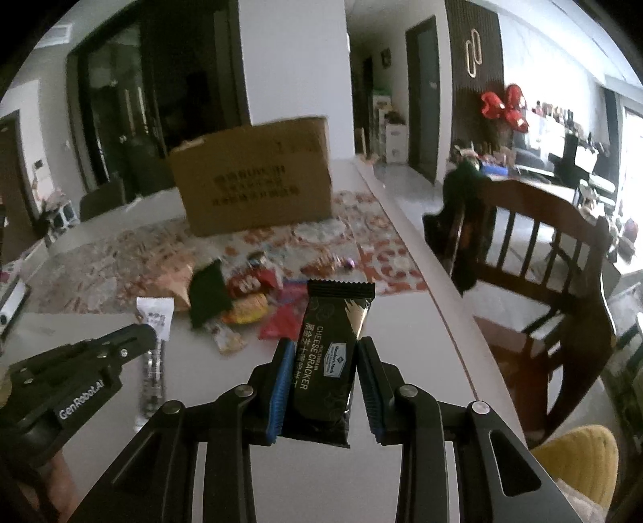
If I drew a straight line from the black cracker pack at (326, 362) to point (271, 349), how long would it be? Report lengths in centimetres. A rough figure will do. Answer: About 10 cm
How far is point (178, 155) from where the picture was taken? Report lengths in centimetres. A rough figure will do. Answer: About 28 cm
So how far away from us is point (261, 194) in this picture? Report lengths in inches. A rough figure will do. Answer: About 13 in
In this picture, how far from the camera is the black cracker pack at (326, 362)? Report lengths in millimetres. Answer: About 112 mm
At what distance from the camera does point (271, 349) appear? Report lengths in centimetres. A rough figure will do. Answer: About 20 cm
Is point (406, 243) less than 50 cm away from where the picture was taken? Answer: Yes
